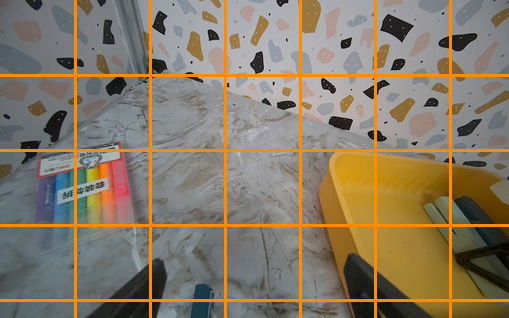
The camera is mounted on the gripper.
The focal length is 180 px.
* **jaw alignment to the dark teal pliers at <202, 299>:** 46 mm to the left, then 94 mm down.
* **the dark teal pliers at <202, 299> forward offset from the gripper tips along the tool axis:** 34 mm.
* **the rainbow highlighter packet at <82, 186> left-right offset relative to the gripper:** 208 mm to the left.
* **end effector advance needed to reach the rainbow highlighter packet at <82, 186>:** 123 mm.
